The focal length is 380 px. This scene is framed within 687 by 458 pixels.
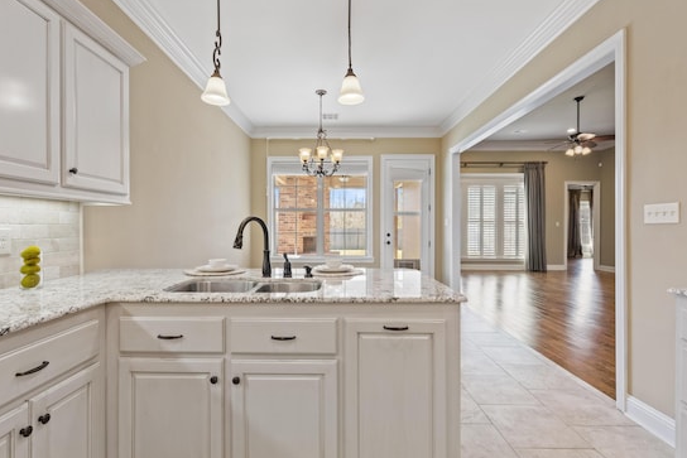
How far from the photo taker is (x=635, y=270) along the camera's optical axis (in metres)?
2.29

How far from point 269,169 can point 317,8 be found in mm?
3682

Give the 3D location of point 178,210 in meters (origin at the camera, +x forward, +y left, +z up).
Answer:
(3.26, 1.46, 0.17)

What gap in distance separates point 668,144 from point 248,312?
235 centimetres

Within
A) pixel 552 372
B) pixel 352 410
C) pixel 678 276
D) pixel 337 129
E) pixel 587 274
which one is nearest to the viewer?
pixel 352 410

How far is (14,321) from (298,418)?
1.07m

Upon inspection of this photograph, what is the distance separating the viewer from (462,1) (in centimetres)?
275

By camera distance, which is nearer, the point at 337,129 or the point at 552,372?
the point at 552,372

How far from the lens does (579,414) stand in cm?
243

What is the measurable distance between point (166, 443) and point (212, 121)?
3488mm

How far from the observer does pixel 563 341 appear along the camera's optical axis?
151 inches

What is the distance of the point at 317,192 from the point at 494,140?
444 centimetres

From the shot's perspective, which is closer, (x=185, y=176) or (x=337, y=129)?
(x=185, y=176)

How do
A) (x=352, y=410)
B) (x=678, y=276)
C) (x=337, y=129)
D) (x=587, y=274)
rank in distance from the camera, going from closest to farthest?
(x=352, y=410) < (x=678, y=276) < (x=337, y=129) < (x=587, y=274)

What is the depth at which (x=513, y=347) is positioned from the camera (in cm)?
368

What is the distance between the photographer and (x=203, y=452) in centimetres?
157

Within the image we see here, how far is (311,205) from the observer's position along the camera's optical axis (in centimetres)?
643

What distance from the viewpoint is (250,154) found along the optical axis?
243 inches

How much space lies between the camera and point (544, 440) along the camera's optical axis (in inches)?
84.6

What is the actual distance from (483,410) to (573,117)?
5.84m

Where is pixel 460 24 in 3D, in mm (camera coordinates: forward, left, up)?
(3066, -946, 1667)

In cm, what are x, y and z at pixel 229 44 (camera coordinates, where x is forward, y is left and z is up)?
(330, 102, 165)
